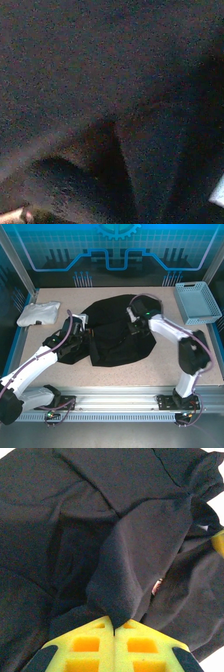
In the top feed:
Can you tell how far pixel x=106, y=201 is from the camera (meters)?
0.127 m
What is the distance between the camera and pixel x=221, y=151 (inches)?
5.6 in
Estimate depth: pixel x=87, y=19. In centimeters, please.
15.8 cm
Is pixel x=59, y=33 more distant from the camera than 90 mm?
yes
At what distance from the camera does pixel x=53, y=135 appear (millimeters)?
155 mm
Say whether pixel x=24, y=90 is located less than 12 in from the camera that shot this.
yes
